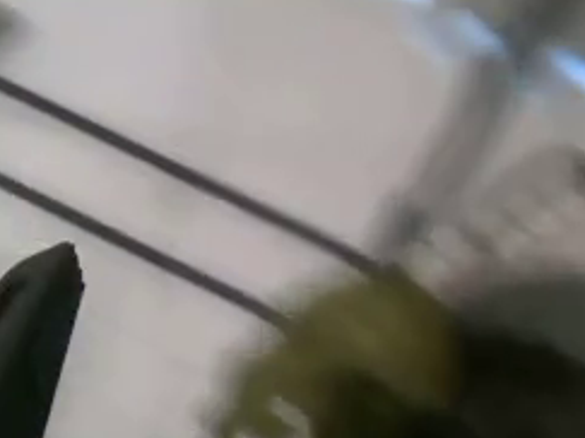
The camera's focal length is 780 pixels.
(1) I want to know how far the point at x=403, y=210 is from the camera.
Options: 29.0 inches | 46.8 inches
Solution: 46.8 inches
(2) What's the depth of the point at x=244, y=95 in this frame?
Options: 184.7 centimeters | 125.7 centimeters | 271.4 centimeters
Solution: 125.7 centimeters
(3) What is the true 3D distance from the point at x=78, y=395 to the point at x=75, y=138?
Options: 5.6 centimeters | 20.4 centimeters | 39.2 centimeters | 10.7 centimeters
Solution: 39.2 centimeters
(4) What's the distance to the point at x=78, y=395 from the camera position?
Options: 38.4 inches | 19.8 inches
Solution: 38.4 inches
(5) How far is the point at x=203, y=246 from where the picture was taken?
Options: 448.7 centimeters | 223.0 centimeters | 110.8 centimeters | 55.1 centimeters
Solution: 110.8 centimeters
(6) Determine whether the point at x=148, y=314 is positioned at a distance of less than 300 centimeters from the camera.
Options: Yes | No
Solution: Yes
